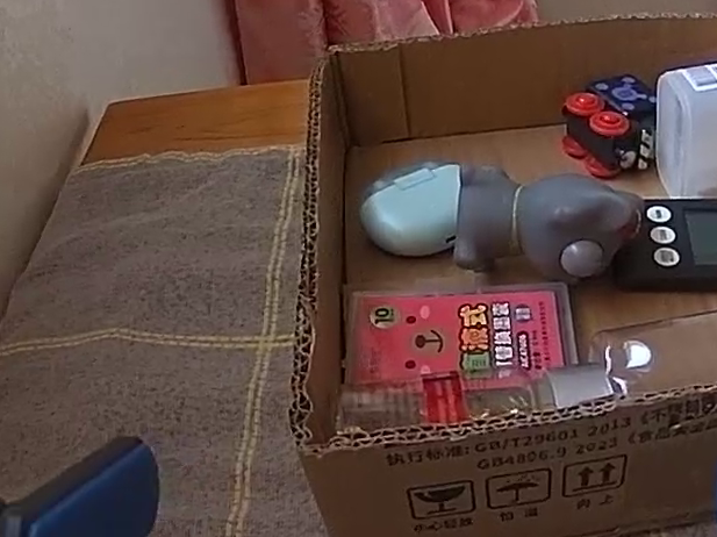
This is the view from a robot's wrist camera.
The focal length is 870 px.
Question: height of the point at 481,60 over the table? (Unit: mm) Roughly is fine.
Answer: 52

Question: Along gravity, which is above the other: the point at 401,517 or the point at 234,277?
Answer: point at 401,517

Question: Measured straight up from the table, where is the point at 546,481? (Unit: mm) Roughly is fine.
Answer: 48

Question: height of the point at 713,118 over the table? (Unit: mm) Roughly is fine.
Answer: 64

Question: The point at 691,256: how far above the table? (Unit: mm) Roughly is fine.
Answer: 28

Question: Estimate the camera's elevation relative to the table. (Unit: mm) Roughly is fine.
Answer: 280

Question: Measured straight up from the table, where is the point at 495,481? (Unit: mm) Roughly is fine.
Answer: 52

